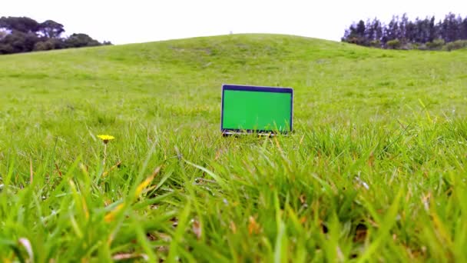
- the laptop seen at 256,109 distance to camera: 203 centimeters
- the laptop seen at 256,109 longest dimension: 35 centimeters
